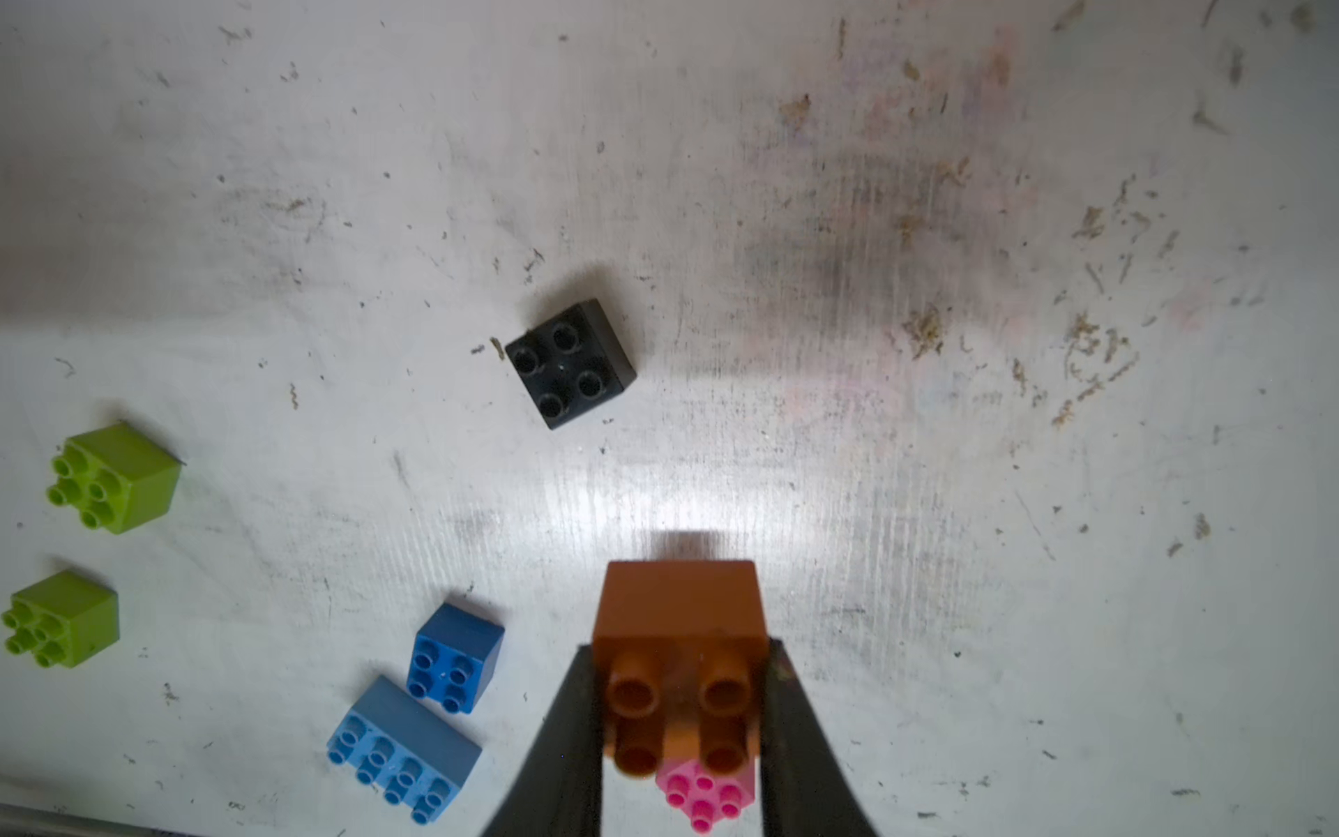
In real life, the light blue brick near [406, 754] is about 2.5 inches long.
